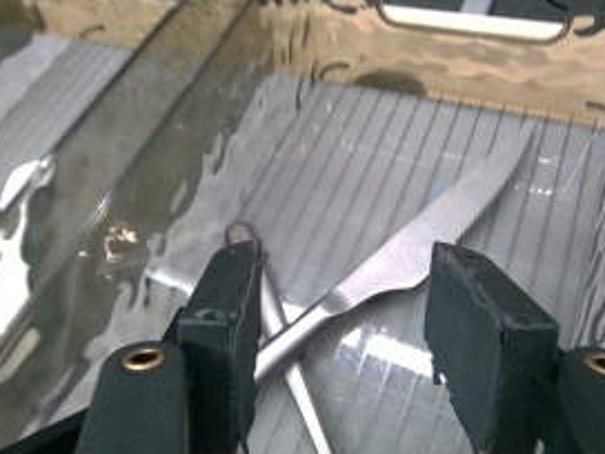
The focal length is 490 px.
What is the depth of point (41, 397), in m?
0.15
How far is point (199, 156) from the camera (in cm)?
20.0
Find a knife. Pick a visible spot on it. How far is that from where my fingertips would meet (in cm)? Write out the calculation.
Where the fingertips would meet: pixel (335, 270), depth ≈ 11.2 cm
Knife: pixel (394, 270), depth ≈ 19.8 cm
Forward = object depth - fingertip depth = 19.8 - 11.2 = 8.6 cm
Right of the fingertips ≈ 3.1 cm
Down from the fingertips ≈ 0.5 cm
Distance = sqrt(forward^2 + right^2 + down^2) = sqrt(8.6^2 + 3.1^2 + 0.5^2) = 9.2 cm
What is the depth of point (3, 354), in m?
0.13
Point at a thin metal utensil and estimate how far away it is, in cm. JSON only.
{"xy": [236, 225], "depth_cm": 22.4}
